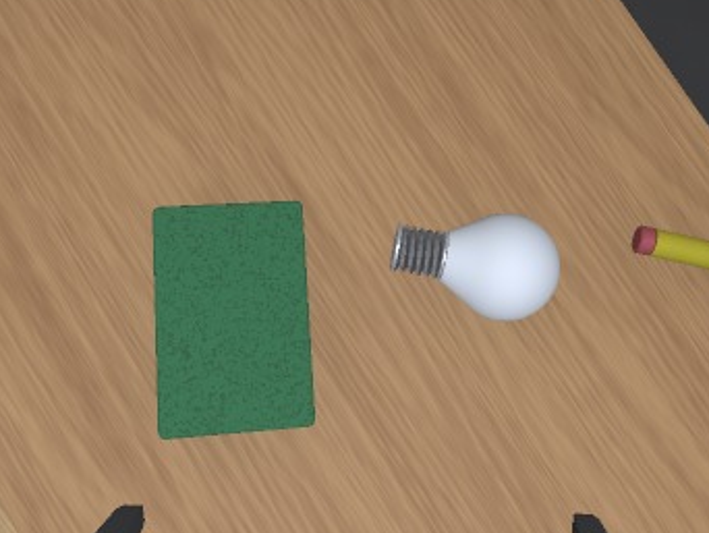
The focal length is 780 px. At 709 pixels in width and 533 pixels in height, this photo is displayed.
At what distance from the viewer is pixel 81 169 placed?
0.43m

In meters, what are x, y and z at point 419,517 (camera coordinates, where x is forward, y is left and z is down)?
(0.403, -0.034, 0.131)

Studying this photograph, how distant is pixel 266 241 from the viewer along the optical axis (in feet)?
1.30

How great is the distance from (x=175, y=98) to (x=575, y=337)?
10.13 inches

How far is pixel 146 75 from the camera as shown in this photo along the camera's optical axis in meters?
0.44

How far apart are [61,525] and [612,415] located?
289mm

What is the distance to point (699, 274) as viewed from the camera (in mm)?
434

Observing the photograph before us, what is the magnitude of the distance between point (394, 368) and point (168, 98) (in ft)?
0.63

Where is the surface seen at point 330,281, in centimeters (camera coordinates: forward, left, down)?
(42.3, 1.3, 0.8)

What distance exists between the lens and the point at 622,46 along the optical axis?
45.7cm

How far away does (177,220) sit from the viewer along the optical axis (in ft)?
1.30

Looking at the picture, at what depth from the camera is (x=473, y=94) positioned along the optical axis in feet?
1.47

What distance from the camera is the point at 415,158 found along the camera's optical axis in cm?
43.8
